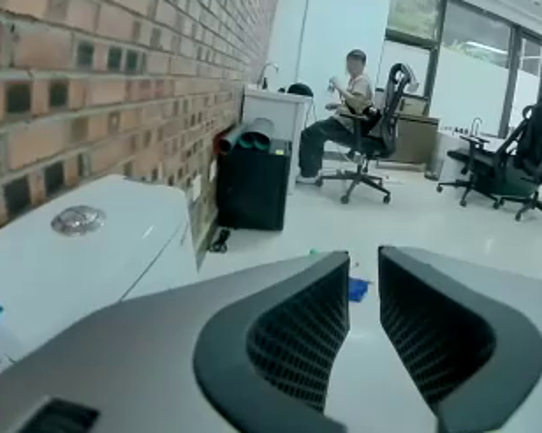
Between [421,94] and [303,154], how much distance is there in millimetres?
2198

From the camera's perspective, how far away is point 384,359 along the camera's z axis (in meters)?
0.929

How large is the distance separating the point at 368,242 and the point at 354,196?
2.444 feet

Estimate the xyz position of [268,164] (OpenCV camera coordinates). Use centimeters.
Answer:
(-2.1, -28.4, 151.3)

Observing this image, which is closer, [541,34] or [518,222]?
[518,222]

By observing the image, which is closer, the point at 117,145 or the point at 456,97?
the point at 117,145

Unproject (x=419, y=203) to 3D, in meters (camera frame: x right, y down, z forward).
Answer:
(1.325, -0.053, 2.208)

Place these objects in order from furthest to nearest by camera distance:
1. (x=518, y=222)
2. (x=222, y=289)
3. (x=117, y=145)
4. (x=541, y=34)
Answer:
(x=541, y=34) > (x=518, y=222) > (x=117, y=145) > (x=222, y=289)

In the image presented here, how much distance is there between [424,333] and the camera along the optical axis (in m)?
0.081

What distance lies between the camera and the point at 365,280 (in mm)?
1324

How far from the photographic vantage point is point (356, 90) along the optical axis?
1.957 meters

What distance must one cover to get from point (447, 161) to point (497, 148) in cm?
57.9

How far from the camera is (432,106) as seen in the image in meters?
3.086

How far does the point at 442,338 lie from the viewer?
73 millimetres

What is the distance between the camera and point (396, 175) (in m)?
2.921

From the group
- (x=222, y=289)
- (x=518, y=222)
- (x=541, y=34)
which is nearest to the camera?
(x=222, y=289)

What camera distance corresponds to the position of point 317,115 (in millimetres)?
3039

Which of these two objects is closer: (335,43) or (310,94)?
(310,94)

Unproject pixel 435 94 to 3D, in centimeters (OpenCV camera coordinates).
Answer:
(230.7, -165.7, 299.5)

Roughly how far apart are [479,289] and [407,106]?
3.821 metres

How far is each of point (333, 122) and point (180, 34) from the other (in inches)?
65.70

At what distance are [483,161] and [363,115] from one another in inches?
53.31

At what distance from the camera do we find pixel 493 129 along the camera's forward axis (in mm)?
3113
